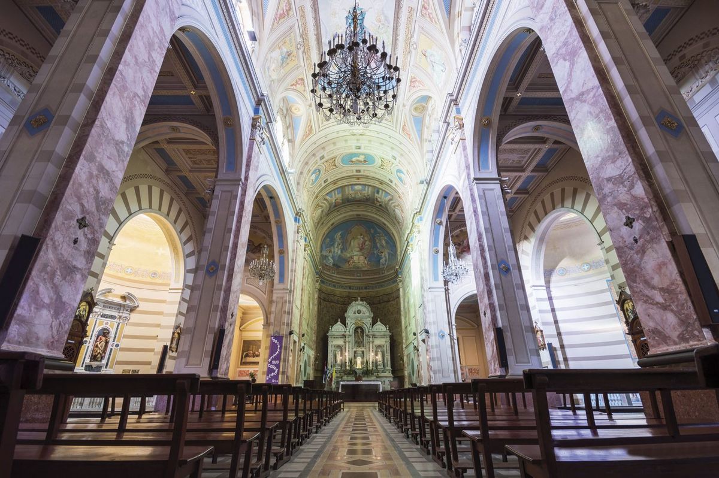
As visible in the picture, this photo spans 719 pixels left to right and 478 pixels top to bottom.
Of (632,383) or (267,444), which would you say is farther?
(267,444)

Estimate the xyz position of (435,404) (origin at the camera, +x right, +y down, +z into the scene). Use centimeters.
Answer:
(76, 165, 329)

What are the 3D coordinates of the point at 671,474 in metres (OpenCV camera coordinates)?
(1.23, 0.93, 1.30)

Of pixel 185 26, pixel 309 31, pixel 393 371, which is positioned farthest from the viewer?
pixel 393 371

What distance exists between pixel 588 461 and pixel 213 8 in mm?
7765

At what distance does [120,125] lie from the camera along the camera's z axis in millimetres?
3391

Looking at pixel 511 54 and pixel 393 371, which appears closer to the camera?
pixel 511 54

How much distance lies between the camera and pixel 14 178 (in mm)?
2717

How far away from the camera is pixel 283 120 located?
11.6m

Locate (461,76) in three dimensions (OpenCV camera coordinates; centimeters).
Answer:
(243, -389, 790)

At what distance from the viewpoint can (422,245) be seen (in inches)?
526

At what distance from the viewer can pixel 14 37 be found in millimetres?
5523

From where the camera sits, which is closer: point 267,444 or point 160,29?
point 267,444

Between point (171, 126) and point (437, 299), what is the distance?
1013 centimetres

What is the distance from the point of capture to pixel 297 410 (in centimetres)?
421

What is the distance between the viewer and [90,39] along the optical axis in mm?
3285

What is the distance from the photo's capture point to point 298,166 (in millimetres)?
13727

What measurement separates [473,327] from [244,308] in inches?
515

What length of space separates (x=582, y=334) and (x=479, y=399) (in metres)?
12.5

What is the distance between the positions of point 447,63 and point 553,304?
878 centimetres

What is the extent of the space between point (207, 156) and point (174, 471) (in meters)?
10.1

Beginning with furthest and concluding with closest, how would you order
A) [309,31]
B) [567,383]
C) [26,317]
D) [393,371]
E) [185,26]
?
[393,371]
[309,31]
[185,26]
[26,317]
[567,383]

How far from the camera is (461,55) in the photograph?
327 inches
